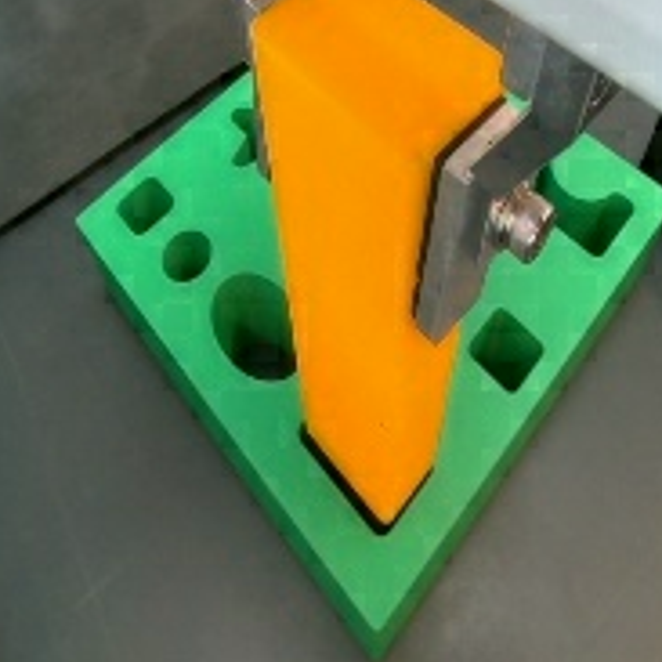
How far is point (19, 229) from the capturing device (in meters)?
0.377

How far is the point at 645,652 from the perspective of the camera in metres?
0.249

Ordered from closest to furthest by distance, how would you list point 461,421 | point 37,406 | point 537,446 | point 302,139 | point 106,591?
point 302,139 → point 461,421 → point 106,591 → point 537,446 → point 37,406

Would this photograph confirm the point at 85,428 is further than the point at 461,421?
Yes

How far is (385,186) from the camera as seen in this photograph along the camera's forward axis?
0.115 metres

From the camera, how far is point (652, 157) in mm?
334

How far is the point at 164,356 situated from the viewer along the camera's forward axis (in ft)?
0.956

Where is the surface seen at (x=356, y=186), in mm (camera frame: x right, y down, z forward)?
(5, -24, 123)

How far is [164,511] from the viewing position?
0.945 ft

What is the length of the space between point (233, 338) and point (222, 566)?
9.1 cm

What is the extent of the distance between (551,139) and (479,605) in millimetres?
204

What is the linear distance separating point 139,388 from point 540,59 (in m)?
0.275

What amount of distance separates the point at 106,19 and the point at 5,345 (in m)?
0.179

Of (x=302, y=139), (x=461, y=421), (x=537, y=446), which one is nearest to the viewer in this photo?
(x=302, y=139)

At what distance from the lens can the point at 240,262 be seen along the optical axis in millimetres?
291

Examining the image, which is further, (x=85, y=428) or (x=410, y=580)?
(x=85, y=428)

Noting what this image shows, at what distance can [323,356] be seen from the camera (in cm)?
18.6

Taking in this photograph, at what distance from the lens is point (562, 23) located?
0.071 m

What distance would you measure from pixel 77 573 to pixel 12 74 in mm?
248

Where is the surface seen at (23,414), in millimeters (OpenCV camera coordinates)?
(-174, 35, 317)

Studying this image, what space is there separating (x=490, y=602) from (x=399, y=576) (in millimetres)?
66

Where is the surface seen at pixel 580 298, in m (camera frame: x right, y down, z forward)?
(0.119, -0.012, 0.271)

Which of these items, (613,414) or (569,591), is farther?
(613,414)
